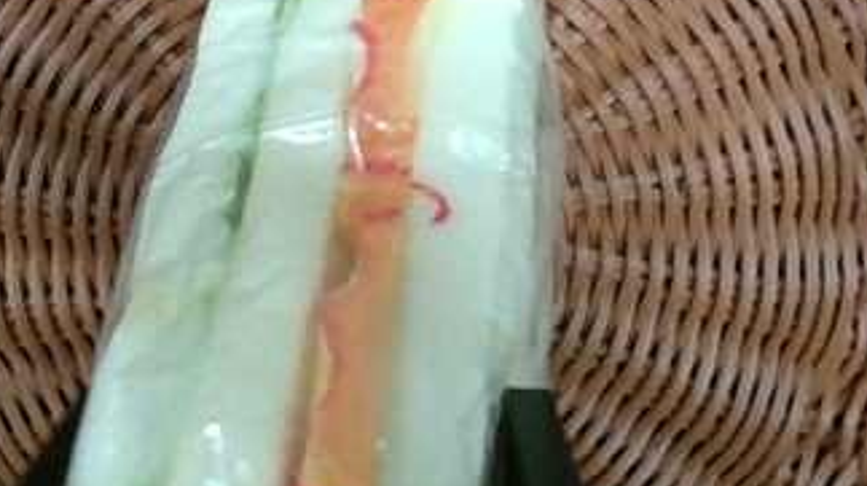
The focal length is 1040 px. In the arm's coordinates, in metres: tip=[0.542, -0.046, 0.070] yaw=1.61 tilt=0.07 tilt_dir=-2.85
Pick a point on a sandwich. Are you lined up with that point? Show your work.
Sandwich: pixel (342, 302)
Where the gripper would land: (322, 436)
Error right in the image ~ 0.005 m
Error up in the image ~ 0.029 m
Image right, in the arm's axes = (cos(yaw), sin(yaw)) = (cos(1.61), sin(1.61)) = (-0.039, 0.999)
Image up, in the arm's axes = (-sin(yaw), cos(yaw)) = (-0.999, -0.039)
Move = error right * image right + error up * image up = 0.005 * (-0.039, 0.999) + 0.029 * (-0.999, -0.039) = (-0.029, 0.004) m
New position = tip + move = (0.542, -0.046) + (-0.029, 0.004) = (0.513, -0.042) m
Length of the move = sqrt((-0.029)**2 + 0.004**2) = 0.029 m
Lined up (within 0.02 m)? 0.029 >= 0.02, so no
